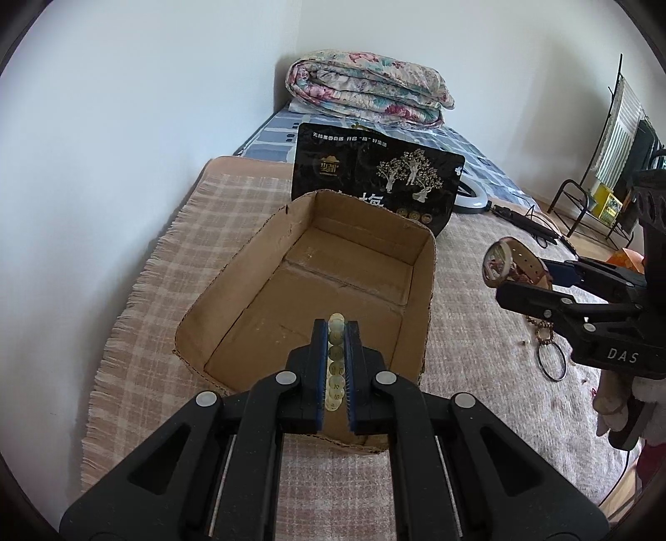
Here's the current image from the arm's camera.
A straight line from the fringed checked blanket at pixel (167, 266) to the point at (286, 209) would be 7 inches long.
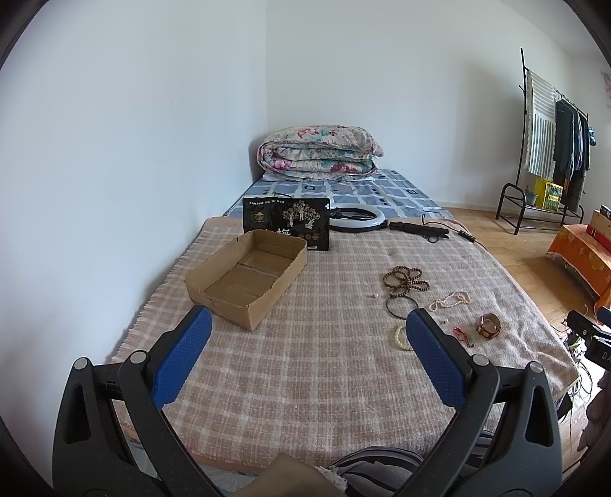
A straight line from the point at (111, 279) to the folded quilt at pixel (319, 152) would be 49 inches long.
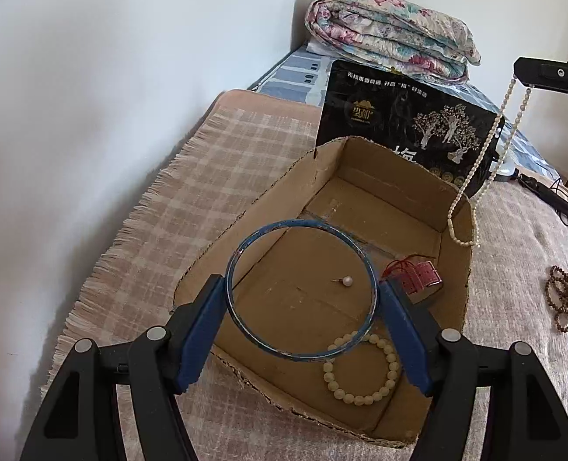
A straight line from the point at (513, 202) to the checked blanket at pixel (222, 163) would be 20 inches long.
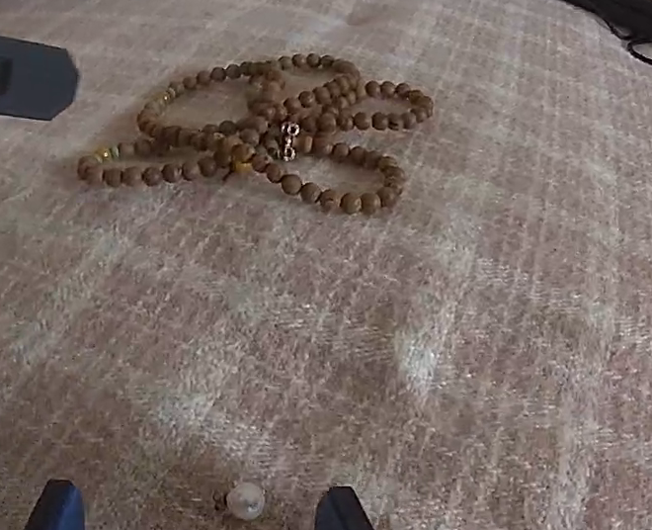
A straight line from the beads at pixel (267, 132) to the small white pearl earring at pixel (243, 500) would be 5 inches long.
